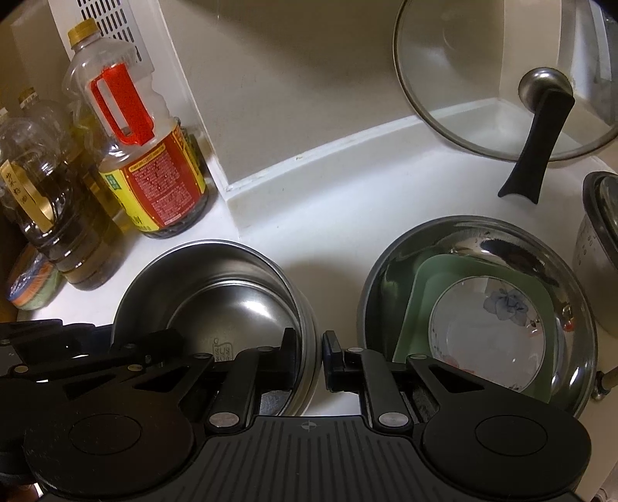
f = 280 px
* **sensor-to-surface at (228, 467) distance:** 4 centimetres
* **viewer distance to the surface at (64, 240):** 25 centimetres
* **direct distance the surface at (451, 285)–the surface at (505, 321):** 6 centimetres
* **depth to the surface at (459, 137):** 32 centimetres
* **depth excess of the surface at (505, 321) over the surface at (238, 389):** 12 centimetres
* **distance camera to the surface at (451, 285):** 20 centimetres
